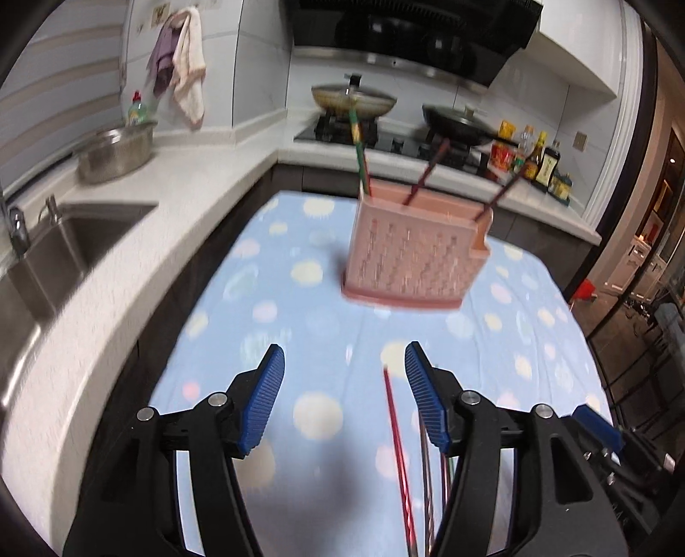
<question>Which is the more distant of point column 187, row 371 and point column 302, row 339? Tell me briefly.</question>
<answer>Probably point column 302, row 339.</answer>
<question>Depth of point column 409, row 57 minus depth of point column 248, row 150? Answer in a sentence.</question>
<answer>Point column 409, row 57 is 18.2 cm farther back.</answer>
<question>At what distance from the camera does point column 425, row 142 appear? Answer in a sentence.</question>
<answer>I'd say 101.5 cm.</answer>
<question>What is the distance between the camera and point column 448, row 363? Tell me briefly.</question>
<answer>Close to 29.8 cm.</answer>
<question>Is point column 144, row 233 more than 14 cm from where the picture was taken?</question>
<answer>yes</answer>
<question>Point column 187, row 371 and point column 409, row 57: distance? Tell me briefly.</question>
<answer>126.2 cm</answer>
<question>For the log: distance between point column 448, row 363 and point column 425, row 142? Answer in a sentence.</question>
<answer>The distance is about 103.3 cm.</answer>
